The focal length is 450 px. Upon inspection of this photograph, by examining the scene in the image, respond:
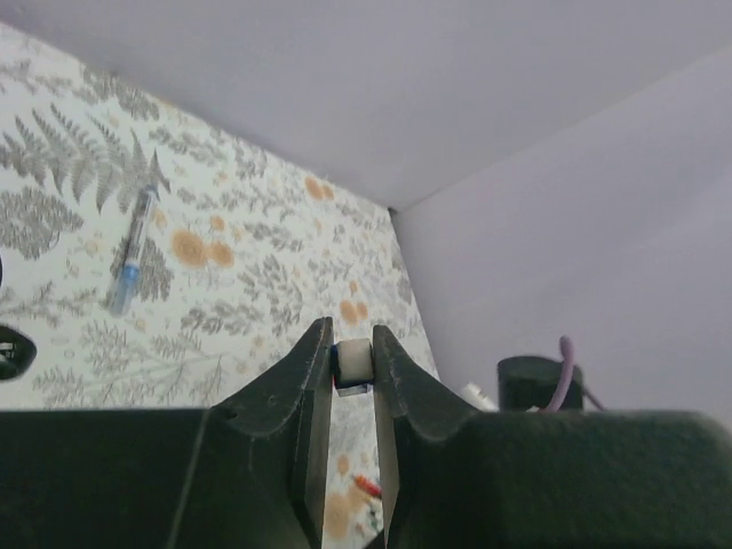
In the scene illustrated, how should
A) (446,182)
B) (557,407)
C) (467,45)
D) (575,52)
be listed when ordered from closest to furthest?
(557,407) < (467,45) < (575,52) < (446,182)

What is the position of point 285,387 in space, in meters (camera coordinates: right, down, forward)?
(-0.014, 0.021, 0.089)

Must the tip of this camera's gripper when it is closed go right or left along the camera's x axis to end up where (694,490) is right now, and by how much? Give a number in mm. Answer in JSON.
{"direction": "right", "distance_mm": 24}

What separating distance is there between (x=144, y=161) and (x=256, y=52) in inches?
6.62

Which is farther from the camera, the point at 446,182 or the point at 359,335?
the point at 446,182

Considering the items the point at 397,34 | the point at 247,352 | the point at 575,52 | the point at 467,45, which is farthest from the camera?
the point at 575,52

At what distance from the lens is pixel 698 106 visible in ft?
2.264

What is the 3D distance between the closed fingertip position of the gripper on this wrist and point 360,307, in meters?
0.527

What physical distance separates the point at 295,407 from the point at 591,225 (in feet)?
2.616

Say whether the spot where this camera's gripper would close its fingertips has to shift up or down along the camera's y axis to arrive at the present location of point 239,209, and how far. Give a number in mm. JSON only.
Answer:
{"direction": "up", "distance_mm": 99}

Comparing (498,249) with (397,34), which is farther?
(498,249)

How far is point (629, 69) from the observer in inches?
26.46

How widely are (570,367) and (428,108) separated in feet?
1.409

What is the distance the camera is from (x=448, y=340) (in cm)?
86.3

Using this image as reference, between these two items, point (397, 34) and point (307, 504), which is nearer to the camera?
point (307, 504)

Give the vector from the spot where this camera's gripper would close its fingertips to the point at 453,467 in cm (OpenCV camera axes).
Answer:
(1.0, -0.2, -11.0)

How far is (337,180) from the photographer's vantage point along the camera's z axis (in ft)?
2.499

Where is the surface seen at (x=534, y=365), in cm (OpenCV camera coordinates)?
(15.3, 7.5, 38.5)

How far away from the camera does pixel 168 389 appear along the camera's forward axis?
0.368m

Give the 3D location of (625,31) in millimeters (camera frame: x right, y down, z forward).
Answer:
(357, -329, 590)

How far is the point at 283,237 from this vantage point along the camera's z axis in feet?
1.905

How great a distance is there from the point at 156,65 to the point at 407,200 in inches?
22.06

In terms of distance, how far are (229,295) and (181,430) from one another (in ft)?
1.465

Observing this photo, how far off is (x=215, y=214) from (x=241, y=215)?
42 mm

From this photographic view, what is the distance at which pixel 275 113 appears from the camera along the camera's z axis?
1.897 ft

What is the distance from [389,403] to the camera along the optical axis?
8.2 centimetres

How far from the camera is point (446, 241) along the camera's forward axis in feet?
2.934
